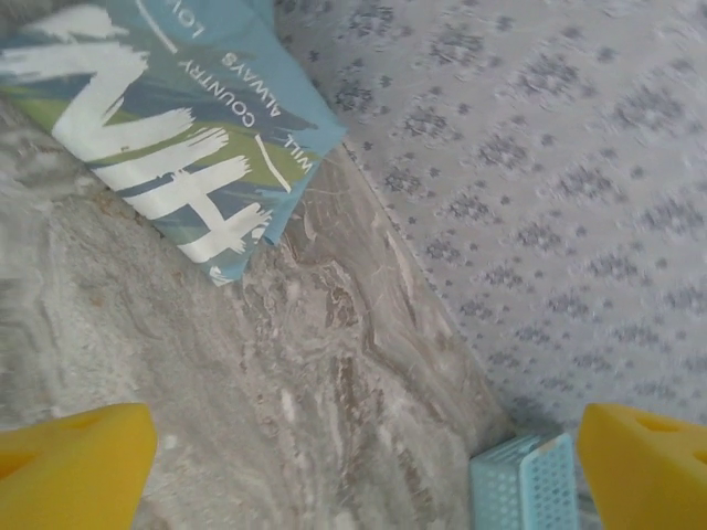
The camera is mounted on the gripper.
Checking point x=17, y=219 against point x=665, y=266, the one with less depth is point x=17, y=219.
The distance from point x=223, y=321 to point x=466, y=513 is 483 millimeters.
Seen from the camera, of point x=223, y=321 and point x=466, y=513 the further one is point x=466, y=513.
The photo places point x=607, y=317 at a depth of 535 millimeters.
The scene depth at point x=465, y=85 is 418 millimeters.
